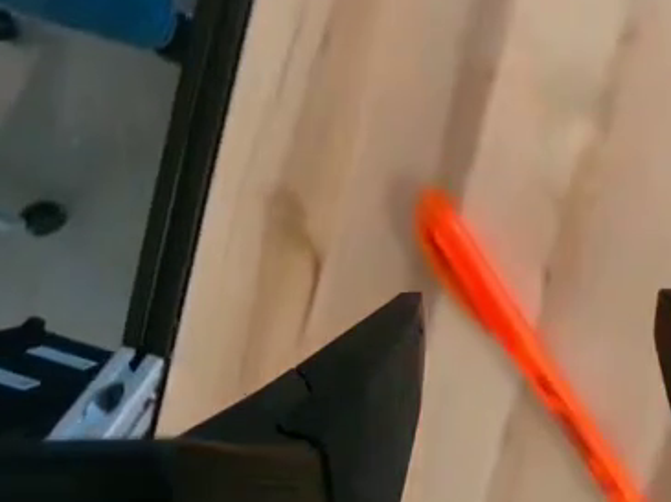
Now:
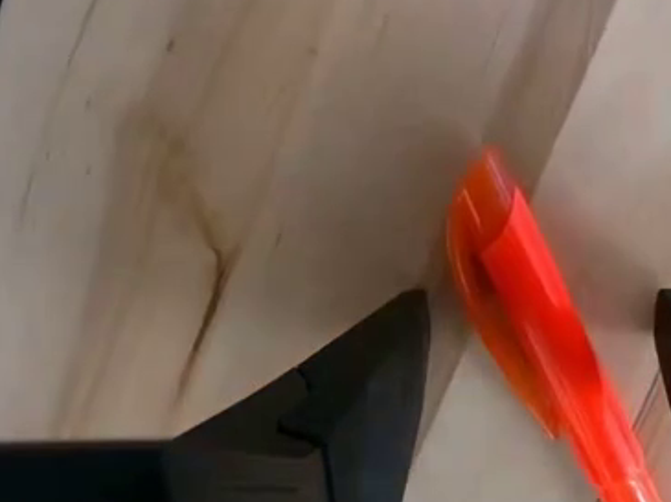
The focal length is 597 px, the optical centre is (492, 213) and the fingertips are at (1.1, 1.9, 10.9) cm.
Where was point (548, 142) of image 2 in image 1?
[471, 181]
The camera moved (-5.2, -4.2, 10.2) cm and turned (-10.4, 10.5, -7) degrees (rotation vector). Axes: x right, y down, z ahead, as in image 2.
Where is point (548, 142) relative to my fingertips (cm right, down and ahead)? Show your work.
In image 1: (471, 181)
Lens distortion: small
With the camera's turn undone = (471, 181) rotated by (10.4, -10.5, 7) degrees = (369, 59)
Shift in x = 369 − 548 = -179 px
Pixels from centre = 369 − 492 = -123 px
Depth = (focal length × move right − pixels from centre × move ahead) ÷ shift = (597 × (-5.2) − (-123) × 10.2) ÷ (-179) = (-3104.4 − (-1254.6)) ÷ (-179) = -1849.8 ÷ (-179) = 10.3 cm
Right of the camera = (x − centre x) × depth ÷ focal length = (548 − 492) × 10.3 ÷ 597 = 1.0 cm
Down from the camera = (y − centre y) × depth ÷ focal length = (142 − 213) × 10.3 ÷ 597 = -1.2 cm
Offset = (right, down, depth) − fingertips = (1.0, -1.2, 10.3) − (1.1, 1.9, 10.9) = (-0.1, -3.1, -0.6) cm
Between the fingers? no
